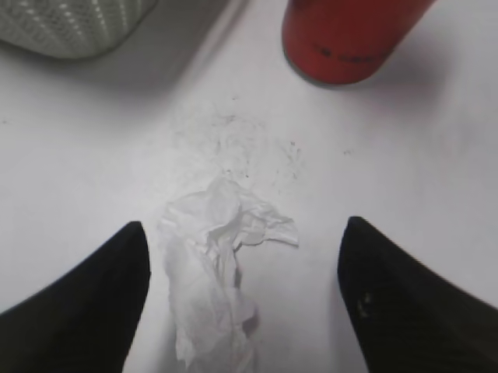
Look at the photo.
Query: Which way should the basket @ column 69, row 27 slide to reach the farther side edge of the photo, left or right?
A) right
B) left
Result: A
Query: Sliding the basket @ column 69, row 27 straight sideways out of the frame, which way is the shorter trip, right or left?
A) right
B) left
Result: B
